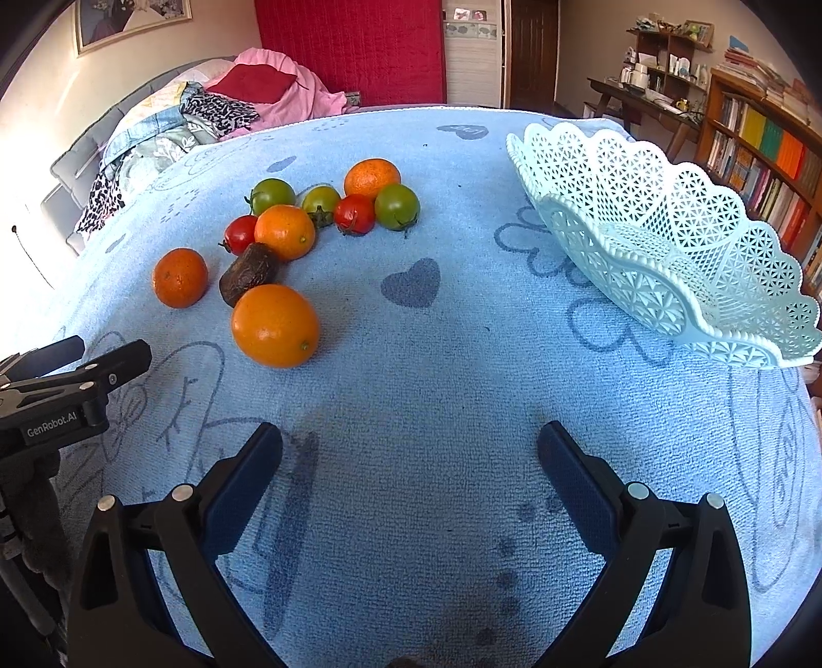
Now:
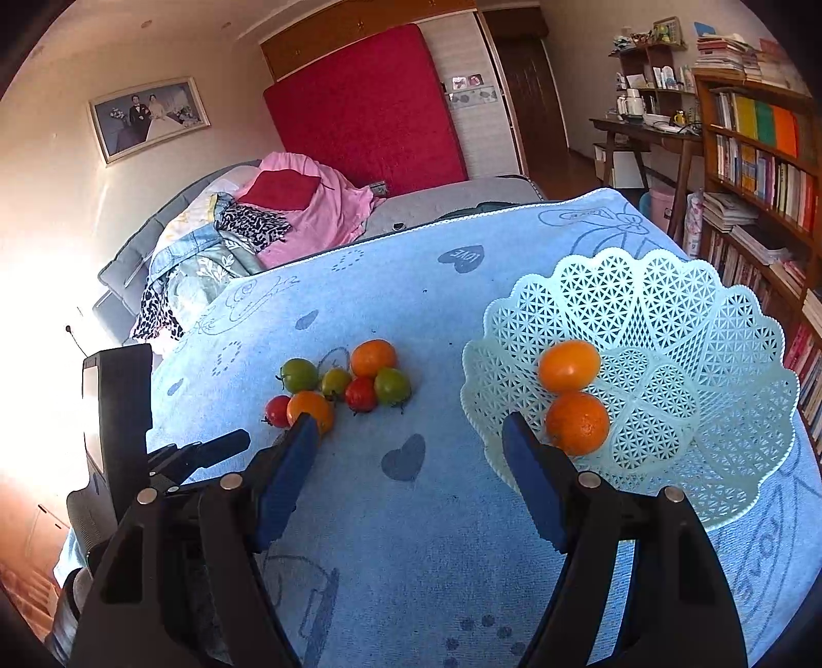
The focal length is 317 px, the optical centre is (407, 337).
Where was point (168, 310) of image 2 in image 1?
[117, 194]
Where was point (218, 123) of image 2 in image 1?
[200, 17]
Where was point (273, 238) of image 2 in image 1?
[238, 124]
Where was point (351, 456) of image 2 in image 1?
[337, 279]
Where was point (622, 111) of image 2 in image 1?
[624, 80]
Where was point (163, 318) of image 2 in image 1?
[111, 204]
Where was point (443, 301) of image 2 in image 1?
[447, 154]
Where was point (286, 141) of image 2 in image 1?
[267, 40]
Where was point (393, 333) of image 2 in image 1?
hidden
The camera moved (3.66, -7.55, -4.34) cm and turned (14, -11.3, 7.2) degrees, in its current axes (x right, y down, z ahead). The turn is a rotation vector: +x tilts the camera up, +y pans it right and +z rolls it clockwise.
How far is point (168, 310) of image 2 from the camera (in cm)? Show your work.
In image 1: (117, 194)
Lens distortion: too large to triangulate
Estimated depth ≈ 97.1 cm
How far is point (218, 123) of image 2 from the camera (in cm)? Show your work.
In image 1: (200, 17)
Lens distortion: too large to triangulate
Estimated depth ≈ 195.2 cm
